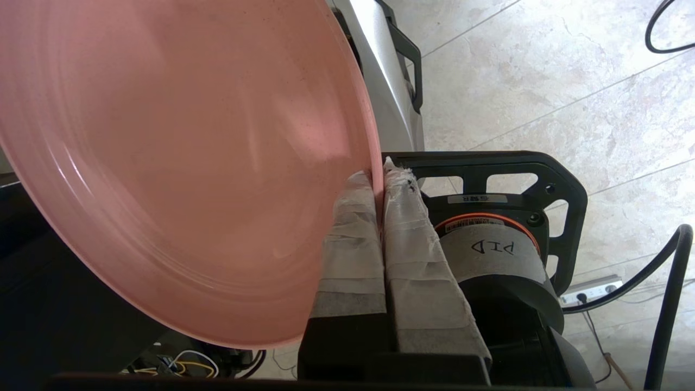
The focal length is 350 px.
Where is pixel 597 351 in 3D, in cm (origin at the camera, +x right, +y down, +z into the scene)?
(107.3, 66.8, 150.0)

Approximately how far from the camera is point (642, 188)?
1.08m

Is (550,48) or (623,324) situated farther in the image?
(623,324)

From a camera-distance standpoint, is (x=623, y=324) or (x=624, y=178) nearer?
(x=624, y=178)

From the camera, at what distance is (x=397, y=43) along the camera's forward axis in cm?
78.1

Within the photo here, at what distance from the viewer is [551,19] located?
86.9 cm

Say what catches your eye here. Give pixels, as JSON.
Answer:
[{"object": "pink plate", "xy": [179, 162]}]

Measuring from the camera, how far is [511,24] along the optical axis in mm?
891

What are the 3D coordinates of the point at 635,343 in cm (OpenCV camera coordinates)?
(118.6, 61.0, 144.1)

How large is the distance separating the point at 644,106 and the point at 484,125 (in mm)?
418

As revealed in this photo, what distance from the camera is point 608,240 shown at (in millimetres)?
1204

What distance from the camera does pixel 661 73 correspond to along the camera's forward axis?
2.948 feet

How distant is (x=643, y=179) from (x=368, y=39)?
37.85 inches

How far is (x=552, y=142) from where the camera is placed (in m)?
1.04

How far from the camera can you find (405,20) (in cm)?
93.6

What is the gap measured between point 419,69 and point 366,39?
5.88 inches

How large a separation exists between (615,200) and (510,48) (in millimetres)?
622
